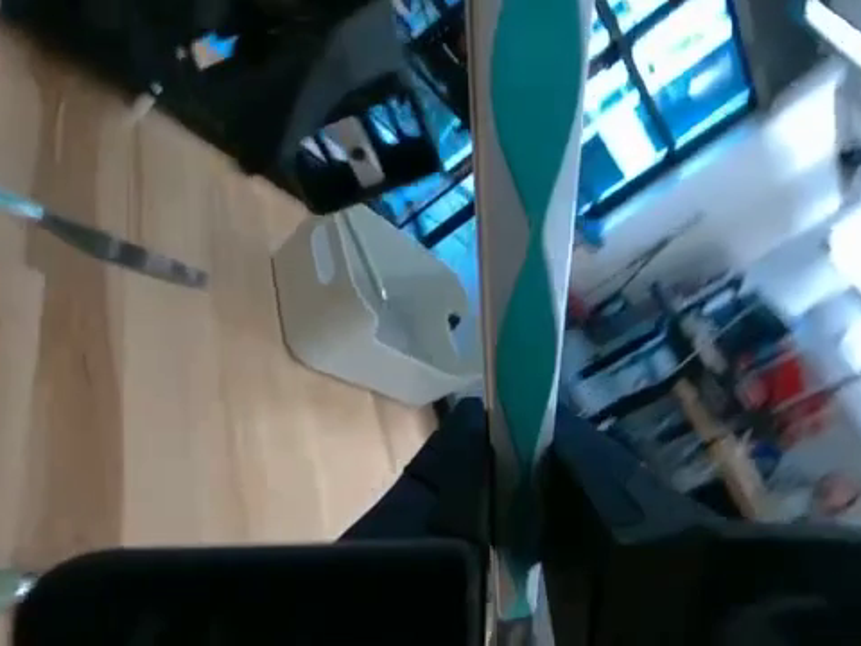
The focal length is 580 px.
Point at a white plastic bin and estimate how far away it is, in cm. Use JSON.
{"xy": [329, 298], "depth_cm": 42.9}
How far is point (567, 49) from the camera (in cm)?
6.2
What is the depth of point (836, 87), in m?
3.896
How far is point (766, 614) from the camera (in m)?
0.035
